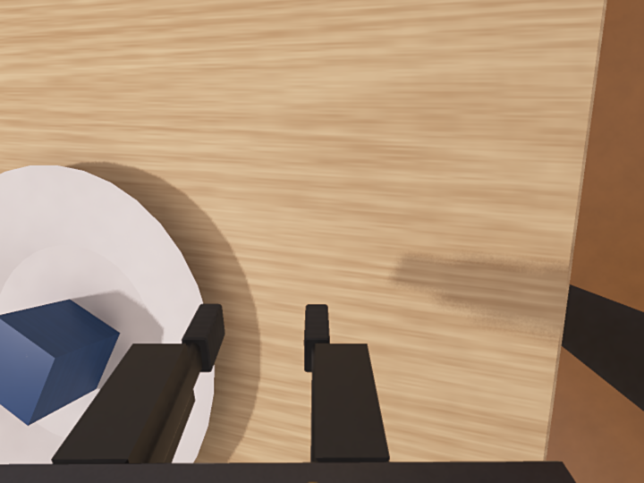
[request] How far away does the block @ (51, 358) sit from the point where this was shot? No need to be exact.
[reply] about 17 centimetres
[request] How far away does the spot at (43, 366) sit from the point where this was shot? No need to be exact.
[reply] about 17 centimetres
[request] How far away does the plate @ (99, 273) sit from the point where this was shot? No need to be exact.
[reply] about 20 centimetres
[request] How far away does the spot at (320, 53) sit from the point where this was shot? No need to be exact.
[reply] about 17 centimetres
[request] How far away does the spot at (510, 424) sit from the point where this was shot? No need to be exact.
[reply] about 16 centimetres
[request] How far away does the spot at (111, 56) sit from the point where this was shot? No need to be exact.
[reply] about 20 centimetres
